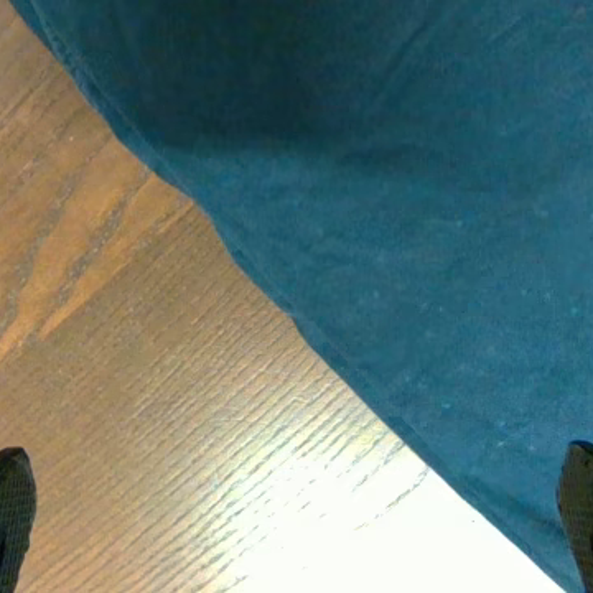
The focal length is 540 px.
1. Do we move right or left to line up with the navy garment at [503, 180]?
Right!
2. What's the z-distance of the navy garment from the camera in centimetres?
Looks like 22.1 centimetres.
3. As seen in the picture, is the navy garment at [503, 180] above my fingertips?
Yes.
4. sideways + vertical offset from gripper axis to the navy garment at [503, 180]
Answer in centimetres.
Move the gripper 8.7 centimetres right and 2.2 centimetres up.
